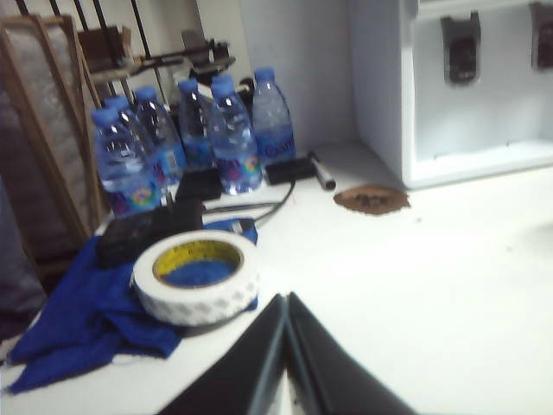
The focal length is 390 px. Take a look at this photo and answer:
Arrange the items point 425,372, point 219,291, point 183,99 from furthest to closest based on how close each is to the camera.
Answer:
point 183,99 > point 219,291 > point 425,372

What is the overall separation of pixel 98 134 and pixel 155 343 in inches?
12.43

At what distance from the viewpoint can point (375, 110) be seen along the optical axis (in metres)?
0.603

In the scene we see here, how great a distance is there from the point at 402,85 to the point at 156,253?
0.337 m

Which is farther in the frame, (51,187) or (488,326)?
(51,187)

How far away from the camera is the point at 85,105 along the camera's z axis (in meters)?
2.317

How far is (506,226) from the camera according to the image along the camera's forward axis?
42.3 cm

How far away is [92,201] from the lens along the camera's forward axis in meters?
2.162

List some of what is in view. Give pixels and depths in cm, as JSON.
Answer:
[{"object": "tape roll", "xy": [197, 275], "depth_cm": 39.0}, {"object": "blue cloth", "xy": [87, 316], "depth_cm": 38.2}, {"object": "marker", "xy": [321, 173], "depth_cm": 60.6}]

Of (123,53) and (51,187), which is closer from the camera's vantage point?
(51,187)

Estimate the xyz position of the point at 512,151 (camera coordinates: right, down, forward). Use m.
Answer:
(0.312, -0.078, 0.537)

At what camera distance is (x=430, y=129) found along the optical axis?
53.3 centimetres

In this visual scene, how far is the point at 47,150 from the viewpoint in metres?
1.890

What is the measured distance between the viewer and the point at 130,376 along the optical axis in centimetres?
33.2

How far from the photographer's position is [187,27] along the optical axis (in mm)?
5445

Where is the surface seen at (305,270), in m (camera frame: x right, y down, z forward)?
(0.023, 0.065, 0.415)

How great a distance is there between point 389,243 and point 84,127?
225.6cm

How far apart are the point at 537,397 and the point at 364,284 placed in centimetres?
15.9
